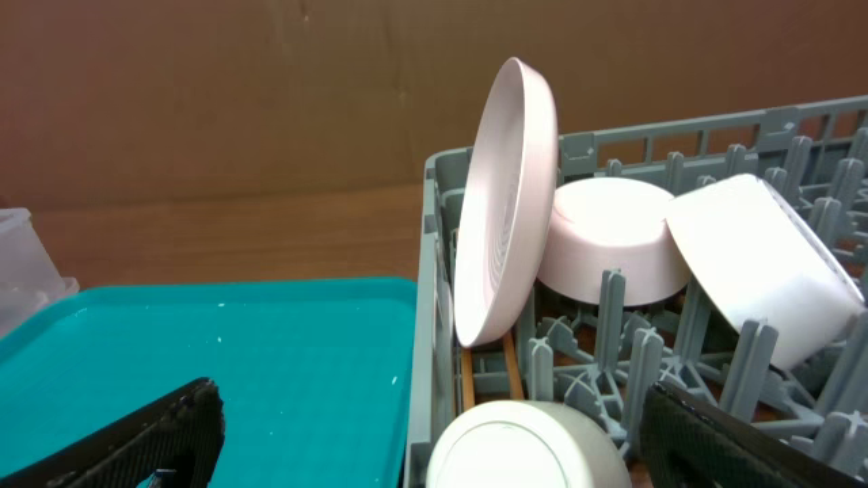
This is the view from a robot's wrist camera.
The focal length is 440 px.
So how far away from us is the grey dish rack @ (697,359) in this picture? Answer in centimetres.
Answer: The grey dish rack @ (697,359) is at a depth of 27.7 centimetres.
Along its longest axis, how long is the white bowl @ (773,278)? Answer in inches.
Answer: A ruler laid along the white bowl @ (773,278) would read about 4.0 inches.
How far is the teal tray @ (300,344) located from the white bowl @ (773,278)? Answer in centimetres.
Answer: The 3D distance between the teal tray @ (300,344) and the white bowl @ (773,278) comes to 32.6 centimetres.
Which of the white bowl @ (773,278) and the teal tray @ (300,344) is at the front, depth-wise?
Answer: Looking at the white bowl @ (773,278) and the teal tray @ (300,344), the camera sits closer to the white bowl.
